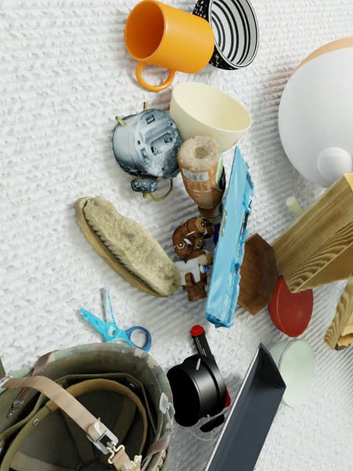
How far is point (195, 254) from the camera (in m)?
0.820
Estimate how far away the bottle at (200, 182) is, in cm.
84.2
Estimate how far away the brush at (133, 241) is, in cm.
77.1
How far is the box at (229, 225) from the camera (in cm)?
85.0
